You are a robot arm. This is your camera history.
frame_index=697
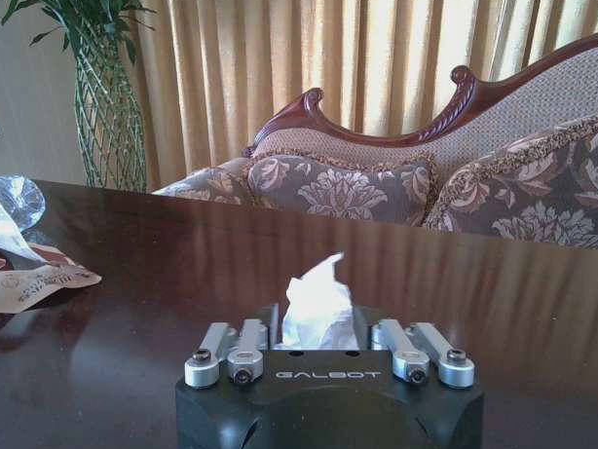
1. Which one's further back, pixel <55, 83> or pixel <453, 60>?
pixel <55, 83>
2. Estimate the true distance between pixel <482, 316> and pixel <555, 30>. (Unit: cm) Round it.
196 cm
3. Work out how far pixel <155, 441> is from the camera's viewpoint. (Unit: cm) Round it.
17 cm
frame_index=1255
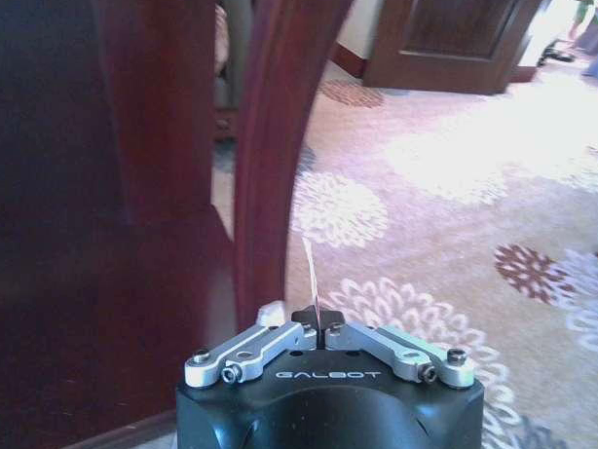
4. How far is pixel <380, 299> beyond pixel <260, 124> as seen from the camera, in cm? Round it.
49 cm
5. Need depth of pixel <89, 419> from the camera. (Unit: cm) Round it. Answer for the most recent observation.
51 cm
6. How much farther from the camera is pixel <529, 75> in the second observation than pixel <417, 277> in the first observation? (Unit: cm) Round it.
199 cm
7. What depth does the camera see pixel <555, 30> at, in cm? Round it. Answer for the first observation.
167 cm
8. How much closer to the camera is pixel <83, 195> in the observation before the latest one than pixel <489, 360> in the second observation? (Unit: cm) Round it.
24 cm
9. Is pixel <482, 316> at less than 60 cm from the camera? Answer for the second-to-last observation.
yes
